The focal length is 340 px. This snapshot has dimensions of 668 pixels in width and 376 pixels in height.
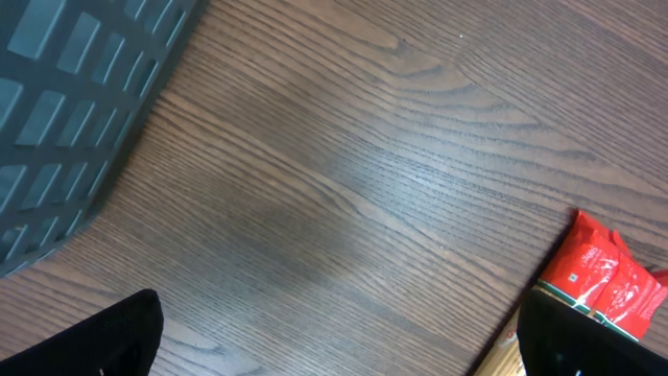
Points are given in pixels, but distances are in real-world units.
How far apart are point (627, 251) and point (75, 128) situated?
39.3cm

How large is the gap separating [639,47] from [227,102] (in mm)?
337

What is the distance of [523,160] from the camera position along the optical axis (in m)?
0.276

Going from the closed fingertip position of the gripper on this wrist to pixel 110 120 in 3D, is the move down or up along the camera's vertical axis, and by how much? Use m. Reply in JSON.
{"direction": "up", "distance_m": 0.074}

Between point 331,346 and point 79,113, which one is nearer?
point 79,113

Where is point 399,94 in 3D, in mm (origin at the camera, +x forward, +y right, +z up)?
(270, 51, 75)

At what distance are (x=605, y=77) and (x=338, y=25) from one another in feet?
0.730

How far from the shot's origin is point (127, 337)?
7.8cm

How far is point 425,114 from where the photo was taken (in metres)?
0.271

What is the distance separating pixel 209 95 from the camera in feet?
0.869

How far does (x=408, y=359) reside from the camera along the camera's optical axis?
11.12 inches

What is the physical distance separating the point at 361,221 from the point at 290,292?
0.268 ft

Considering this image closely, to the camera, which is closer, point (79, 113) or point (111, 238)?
point (79, 113)

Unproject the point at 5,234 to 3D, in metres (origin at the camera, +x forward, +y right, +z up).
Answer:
(0.160, -0.157, -0.022)

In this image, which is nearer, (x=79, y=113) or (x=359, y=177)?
(x=79, y=113)

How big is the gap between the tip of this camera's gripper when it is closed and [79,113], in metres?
0.161

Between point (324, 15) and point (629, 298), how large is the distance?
315 mm

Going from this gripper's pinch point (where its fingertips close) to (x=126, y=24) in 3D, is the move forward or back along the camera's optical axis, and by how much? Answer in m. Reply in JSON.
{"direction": "forward", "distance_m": 0.070}

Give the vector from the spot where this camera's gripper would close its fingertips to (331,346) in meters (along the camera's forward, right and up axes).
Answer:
(0.184, -0.003, -0.096)

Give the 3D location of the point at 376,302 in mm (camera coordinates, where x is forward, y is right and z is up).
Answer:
(279, 33, -93)

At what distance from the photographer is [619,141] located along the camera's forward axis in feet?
0.912

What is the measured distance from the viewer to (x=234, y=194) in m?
0.270

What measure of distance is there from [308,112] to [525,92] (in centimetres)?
17.7

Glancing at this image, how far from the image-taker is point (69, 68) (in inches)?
5.66

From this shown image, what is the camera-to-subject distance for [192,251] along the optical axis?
271 millimetres
